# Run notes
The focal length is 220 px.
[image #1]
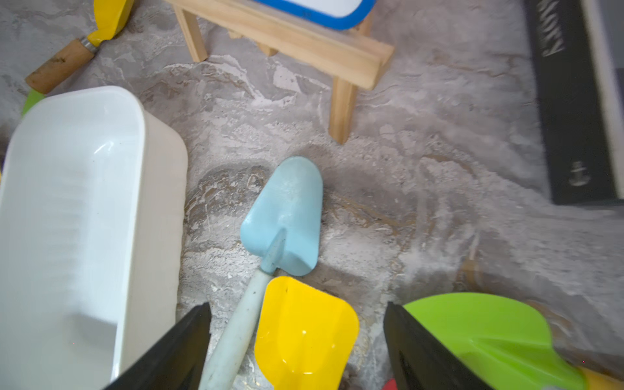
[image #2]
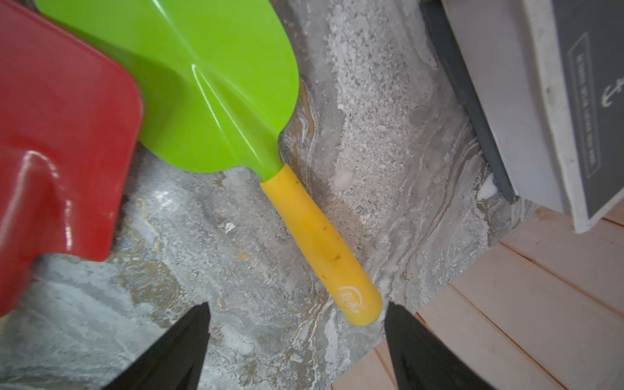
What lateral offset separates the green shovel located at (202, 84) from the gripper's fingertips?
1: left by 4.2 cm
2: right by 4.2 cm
1: left by 4.2 cm
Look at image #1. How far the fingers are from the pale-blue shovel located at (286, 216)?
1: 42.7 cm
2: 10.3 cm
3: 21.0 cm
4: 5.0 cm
2: 10.3 cm
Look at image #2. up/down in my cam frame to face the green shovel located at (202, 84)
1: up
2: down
1: up
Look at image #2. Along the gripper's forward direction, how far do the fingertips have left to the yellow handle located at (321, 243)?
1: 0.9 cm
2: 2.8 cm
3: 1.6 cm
2: 2.8 cm
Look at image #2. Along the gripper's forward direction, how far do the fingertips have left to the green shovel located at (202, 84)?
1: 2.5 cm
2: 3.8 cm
2: 3.8 cm
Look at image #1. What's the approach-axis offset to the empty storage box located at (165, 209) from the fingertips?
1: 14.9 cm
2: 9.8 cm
2: 9.8 cm
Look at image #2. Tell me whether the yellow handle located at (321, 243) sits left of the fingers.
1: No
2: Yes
1: No
